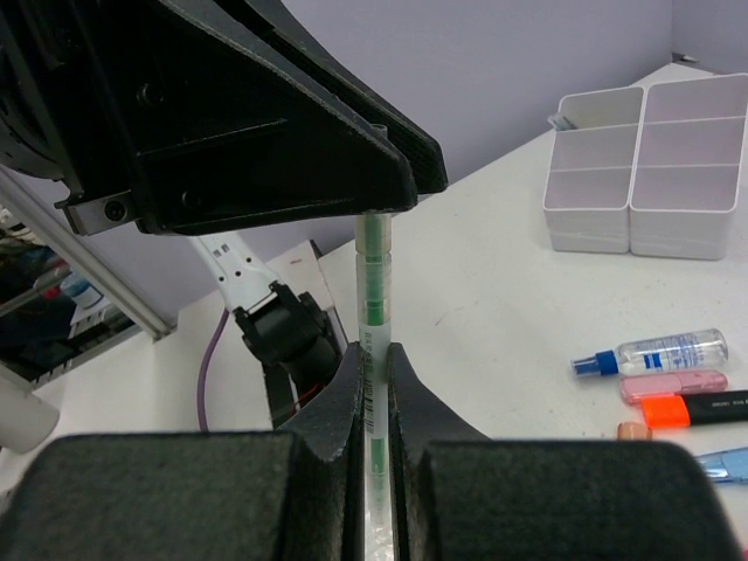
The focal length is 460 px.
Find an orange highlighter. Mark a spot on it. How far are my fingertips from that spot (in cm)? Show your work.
Where the fingertips would meet: at (378, 342), depth ≈ 14.9 cm
Orange highlighter: at (666, 411), depth ≈ 39.4 cm
Ahead = object depth − fingertip depth = 39.4 − 14.9 = 24.5 cm
Right of the fingertips ≈ 24.7 cm
Down from the fingertips ≈ 9.0 cm
Total distance = √(ahead² + right² + down²) = √(24.5² + 24.7² + 9.0²) = 35.9 cm
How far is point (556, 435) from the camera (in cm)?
3.4
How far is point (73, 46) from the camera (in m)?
0.113
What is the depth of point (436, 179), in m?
0.113
